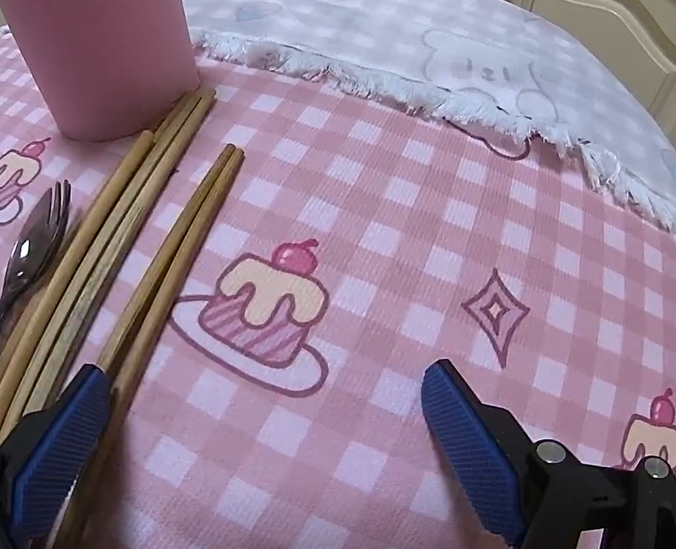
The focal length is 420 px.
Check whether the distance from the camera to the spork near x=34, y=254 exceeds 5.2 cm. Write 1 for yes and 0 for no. 1
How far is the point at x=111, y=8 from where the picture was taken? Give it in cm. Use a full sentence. The z-distance from the camera to the point at x=111, y=8 is 12.0 cm.
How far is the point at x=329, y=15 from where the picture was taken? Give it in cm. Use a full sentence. The point at x=329, y=15 sits 22.6 cm from the camera.
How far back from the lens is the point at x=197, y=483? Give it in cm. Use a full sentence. Along the camera's viewing axis, the point at x=197, y=483 is 10.5 cm out.
